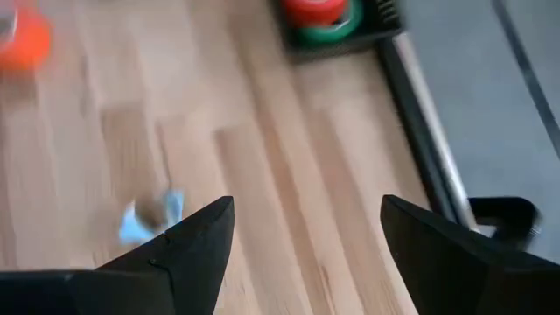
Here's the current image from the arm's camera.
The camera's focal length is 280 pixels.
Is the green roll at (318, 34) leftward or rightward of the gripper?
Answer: Going by the photo, right.
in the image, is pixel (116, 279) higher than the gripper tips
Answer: No.
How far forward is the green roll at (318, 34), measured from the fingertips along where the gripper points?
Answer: 193 millimeters from the fingertips.
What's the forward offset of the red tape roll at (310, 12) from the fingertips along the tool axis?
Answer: Around 183 millimeters forward.
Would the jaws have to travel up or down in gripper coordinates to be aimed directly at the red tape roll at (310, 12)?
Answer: Go up.
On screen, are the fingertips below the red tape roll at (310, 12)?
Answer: Yes.
